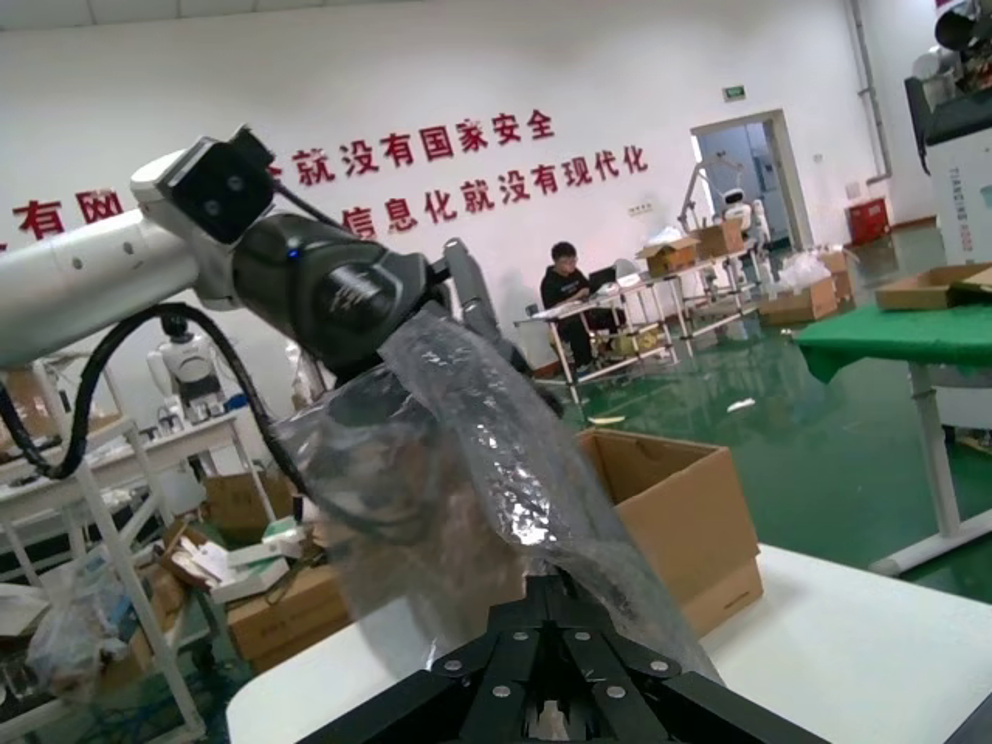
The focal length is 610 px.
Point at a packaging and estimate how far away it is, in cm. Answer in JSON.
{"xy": [676, 495], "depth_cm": 57.7}
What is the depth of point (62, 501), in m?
2.013
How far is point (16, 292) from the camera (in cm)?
36.1
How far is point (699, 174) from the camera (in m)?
6.027
